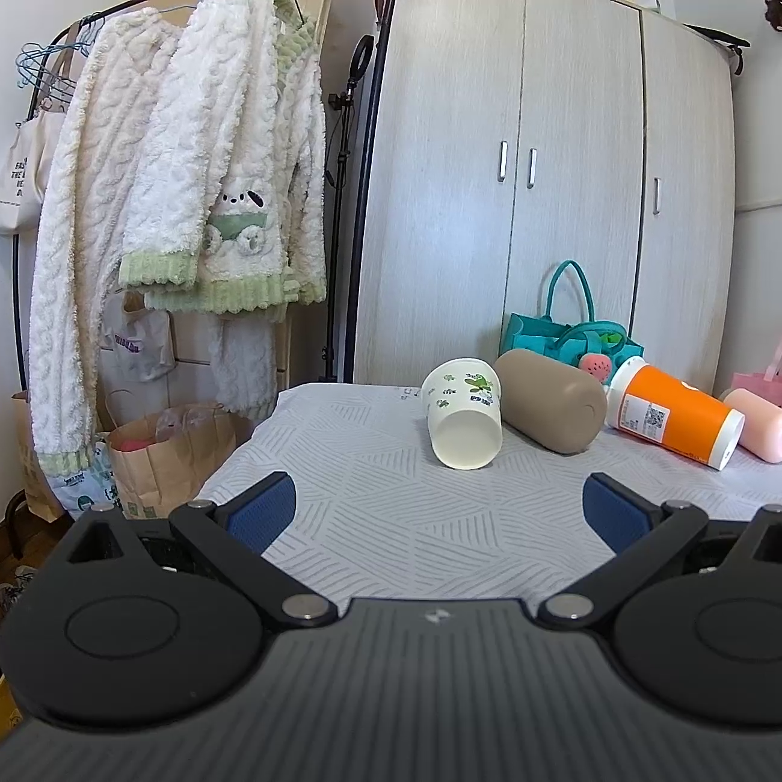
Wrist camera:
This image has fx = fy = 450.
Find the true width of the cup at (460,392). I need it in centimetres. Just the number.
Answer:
5.4
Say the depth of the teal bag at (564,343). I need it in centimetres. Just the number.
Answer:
85.3
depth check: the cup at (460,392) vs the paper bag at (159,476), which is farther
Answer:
paper bag
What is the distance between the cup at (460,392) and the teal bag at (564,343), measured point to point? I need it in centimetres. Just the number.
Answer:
56.9
